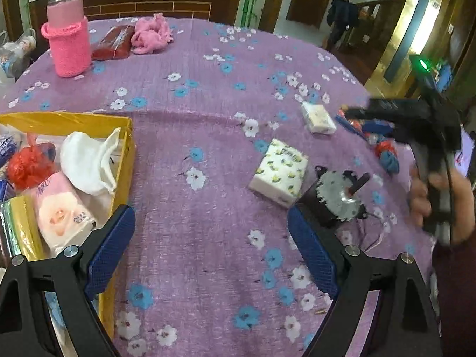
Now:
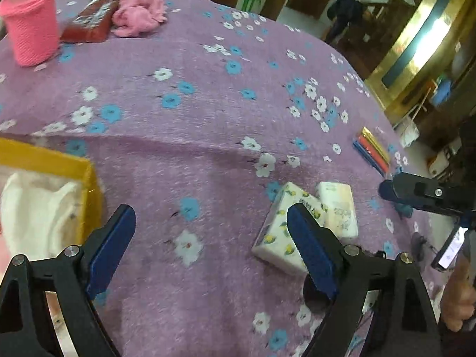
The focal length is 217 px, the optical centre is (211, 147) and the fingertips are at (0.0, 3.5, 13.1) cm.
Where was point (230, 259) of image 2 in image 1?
[226, 185]
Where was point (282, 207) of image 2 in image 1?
[268, 153]
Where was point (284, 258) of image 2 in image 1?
[272, 184]
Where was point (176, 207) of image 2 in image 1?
[186, 154]
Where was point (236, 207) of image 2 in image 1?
[230, 154]
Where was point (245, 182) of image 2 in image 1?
[237, 139]
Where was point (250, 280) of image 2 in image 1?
[244, 202]
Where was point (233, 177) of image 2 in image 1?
[228, 135]
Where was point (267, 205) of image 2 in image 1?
[256, 154]
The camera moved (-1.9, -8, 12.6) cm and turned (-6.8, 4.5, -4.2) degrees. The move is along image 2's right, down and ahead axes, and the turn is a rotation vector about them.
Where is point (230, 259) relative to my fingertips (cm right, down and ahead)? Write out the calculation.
Match in image 1: (226, 185)
Lens distortion: too large to triangulate
Estimated depth ≈ 14.5 cm
Right of the camera ≈ 1.4 cm
Down from the camera ≈ 8.3 cm
Offset = (right, down, depth) - fingertips = (1.4, 8.3, 14.5) - (0.0, 3.5, 13.1) = (1.4, 4.8, 1.4) cm
Would the fingertips close on that exact spot? no
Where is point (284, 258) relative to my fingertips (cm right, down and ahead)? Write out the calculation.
Match in image 1: (272, 184)
Lens distortion: too large to triangulate
Estimated depth ≈ 13.8 cm
Right of the camera ≈ 5.4 cm
Down from the camera ≈ 8.2 cm
Offset = (right, down, depth) - fingertips = (5.4, 8.2, 13.8) - (0.0, 3.5, 13.1) = (5.4, 4.7, 0.7) cm
Would the fingertips close on that exact spot? no
